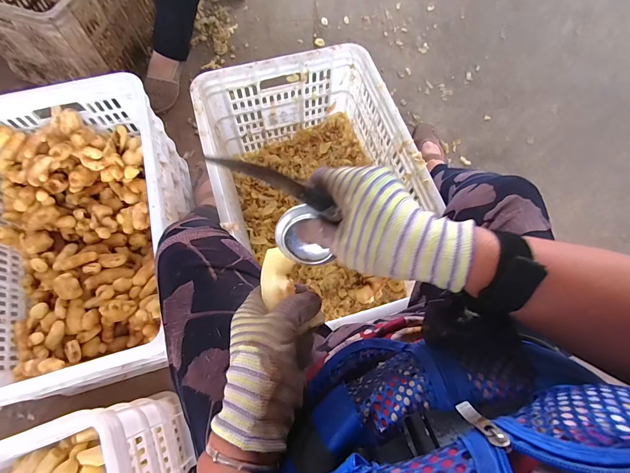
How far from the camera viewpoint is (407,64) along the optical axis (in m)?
1.008

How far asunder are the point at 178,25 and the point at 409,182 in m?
0.743

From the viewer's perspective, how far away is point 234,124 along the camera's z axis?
757mm

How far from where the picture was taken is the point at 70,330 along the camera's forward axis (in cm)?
62.7

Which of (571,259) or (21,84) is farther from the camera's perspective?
(21,84)

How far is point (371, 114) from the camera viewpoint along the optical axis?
27.21 inches

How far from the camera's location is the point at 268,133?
32.71 inches

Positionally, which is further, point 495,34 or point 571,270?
point 495,34

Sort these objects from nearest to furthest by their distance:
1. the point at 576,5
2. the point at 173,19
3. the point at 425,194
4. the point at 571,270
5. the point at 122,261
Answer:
the point at 571,270
the point at 425,194
the point at 122,261
the point at 173,19
the point at 576,5

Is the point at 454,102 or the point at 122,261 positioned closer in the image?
the point at 122,261

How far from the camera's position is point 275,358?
0.842 ft

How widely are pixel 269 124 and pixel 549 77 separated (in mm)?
854

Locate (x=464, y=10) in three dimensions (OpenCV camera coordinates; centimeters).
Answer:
(48.3, -73.4, 106.3)

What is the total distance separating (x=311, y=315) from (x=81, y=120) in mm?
668

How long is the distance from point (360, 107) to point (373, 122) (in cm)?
7.1

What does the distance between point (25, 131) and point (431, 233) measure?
800 millimetres

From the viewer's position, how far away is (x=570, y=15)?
105.4cm

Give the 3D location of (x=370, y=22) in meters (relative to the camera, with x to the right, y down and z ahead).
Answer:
(0.177, -0.682, 1.046)

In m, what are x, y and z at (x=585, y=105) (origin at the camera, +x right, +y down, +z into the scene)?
(0.782, -0.378, 0.955)

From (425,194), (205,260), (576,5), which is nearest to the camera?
(205,260)

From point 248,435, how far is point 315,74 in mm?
665

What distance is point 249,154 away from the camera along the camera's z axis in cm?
85.8

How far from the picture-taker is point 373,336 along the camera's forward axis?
1.095 ft
